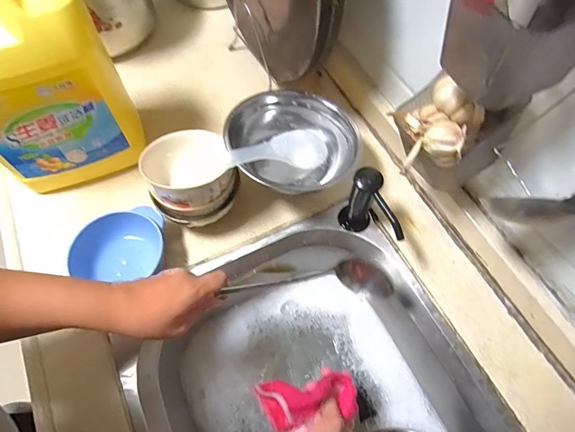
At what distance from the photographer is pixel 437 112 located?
1.355ft

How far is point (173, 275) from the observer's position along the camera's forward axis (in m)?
0.395

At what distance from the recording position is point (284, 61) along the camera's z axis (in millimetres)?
577

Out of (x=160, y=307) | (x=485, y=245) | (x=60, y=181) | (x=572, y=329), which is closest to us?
(x=160, y=307)

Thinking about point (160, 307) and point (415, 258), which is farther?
point (415, 258)

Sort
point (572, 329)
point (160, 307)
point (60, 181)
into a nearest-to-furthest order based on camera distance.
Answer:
point (160, 307), point (572, 329), point (60, 181)

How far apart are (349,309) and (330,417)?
0.672 feet

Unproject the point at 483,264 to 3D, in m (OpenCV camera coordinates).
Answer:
(0.266, 0.065, 0.516)

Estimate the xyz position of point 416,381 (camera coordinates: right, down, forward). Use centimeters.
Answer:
(19.7, 25.3, 58.1)

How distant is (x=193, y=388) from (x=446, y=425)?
0.368m

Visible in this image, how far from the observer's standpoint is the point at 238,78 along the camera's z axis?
73.9 cm

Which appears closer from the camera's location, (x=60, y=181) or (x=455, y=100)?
(x=455, y=100)

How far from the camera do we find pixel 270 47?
0.593m

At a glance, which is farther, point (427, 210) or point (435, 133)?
point (427, 210)

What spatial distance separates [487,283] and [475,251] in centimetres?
4.6

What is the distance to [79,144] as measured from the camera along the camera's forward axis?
51.2 centimetres

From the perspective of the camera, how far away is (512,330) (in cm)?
49.2

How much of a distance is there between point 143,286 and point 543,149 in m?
0.433

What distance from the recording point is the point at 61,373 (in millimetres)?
454

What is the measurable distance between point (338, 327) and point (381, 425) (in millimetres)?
149

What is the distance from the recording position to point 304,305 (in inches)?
24.92

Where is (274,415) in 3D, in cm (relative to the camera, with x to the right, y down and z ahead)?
(-1.5, 23.0, 44.0)

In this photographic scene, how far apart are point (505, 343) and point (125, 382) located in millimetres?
490
